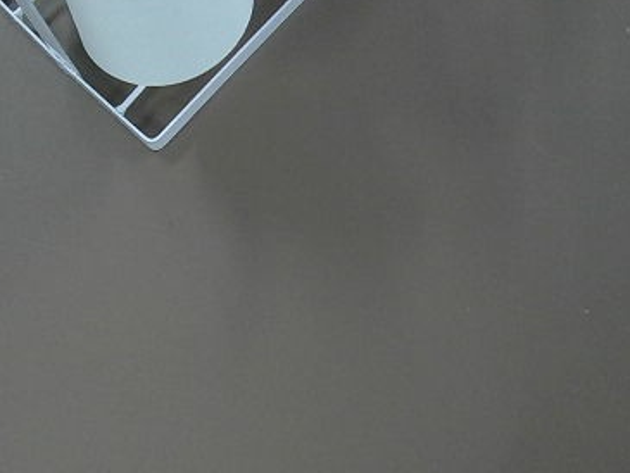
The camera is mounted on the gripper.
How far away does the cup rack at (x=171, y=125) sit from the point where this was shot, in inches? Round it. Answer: 16 inches.
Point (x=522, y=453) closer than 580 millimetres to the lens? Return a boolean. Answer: True
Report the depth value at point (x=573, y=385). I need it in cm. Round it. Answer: 40 centimetres.
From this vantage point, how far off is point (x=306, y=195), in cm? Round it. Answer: 41 centimetres.
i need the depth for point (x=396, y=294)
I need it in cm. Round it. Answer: 40 centimetres.
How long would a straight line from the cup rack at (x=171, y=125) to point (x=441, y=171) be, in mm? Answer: 137 millimetres.
